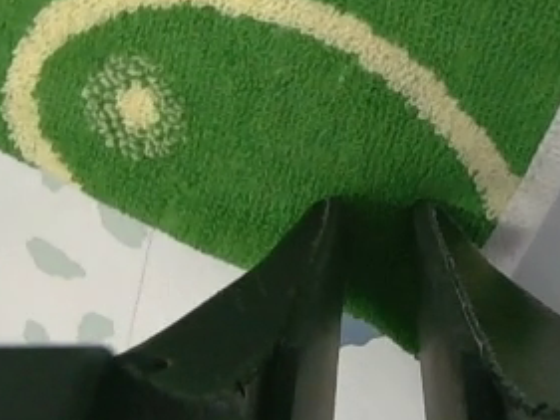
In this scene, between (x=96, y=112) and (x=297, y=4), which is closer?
(x=297, y=4)

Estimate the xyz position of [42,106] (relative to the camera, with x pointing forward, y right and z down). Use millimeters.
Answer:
(164, -48, -21)

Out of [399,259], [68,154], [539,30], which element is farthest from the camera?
[68,154]

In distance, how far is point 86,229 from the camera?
19.7 cm

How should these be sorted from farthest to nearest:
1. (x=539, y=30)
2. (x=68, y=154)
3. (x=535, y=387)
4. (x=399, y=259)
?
(x=68, y=154), (x=399, y=259), (x=539, y=30), (x=535, y=387)

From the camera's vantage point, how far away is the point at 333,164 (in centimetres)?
14.3

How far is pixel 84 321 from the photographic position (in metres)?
0.212

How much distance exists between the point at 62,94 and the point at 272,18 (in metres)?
0.050

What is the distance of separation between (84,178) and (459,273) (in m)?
0.092

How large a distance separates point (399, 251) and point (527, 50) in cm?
4.5

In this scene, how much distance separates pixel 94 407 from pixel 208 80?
11.6cm

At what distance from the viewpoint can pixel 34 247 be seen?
20.8 centimetres

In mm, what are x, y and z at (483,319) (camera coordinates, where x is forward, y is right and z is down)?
(87, 23, 12)

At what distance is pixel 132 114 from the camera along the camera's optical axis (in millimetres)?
156

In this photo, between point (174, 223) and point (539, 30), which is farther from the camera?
point (174, 223)

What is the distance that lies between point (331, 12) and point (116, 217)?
8.4 cm

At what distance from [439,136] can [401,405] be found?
0.242 ft

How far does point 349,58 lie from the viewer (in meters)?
0.132

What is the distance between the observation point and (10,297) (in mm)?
220

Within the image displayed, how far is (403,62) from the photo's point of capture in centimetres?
12.8

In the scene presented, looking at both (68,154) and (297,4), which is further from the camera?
(68,154)

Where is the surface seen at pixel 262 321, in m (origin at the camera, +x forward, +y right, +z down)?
(0.091, -0.002, 0.012)

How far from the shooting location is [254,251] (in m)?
0.159
